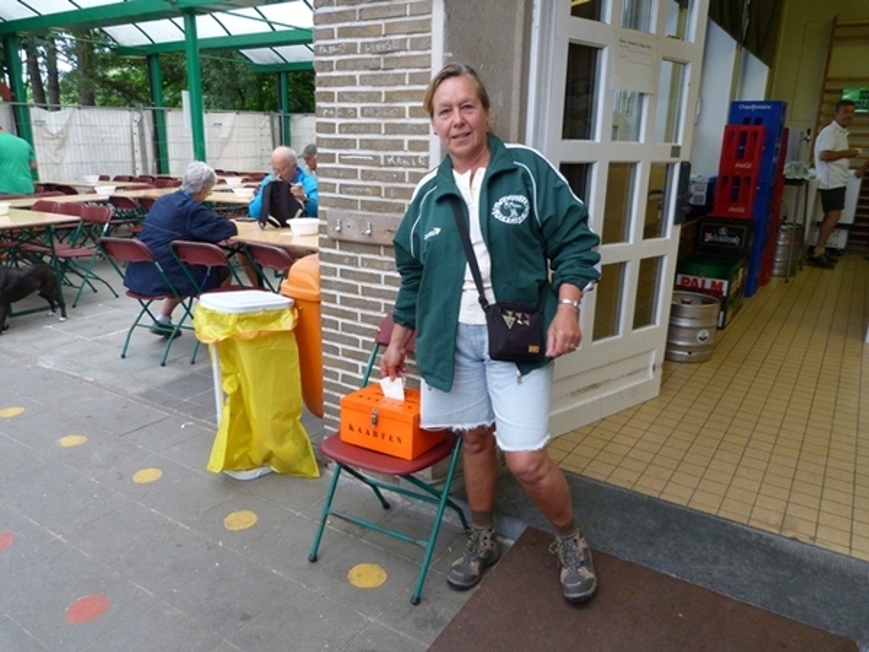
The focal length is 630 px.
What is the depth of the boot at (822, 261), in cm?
716.0
